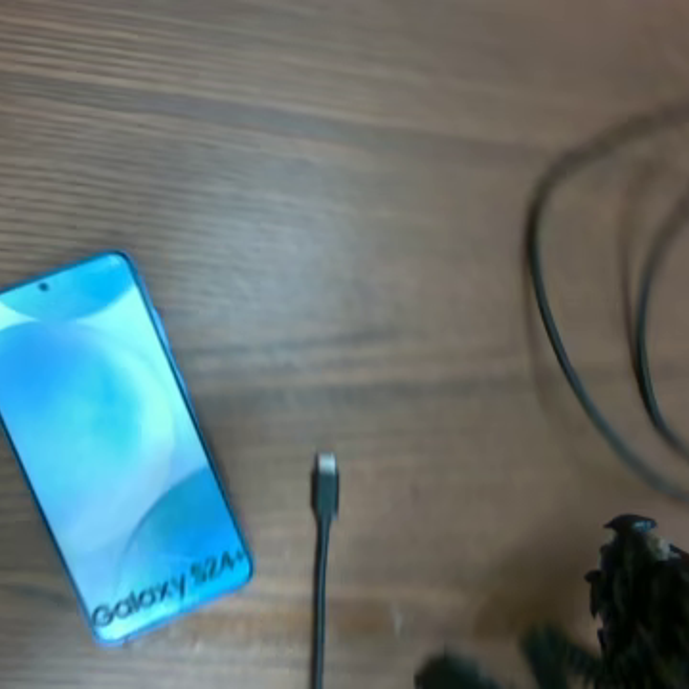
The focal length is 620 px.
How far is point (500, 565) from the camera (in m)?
0.31
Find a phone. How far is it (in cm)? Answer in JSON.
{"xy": [66, 337], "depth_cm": 25.7}
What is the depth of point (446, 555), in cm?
30.3
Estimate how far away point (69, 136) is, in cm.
26.2
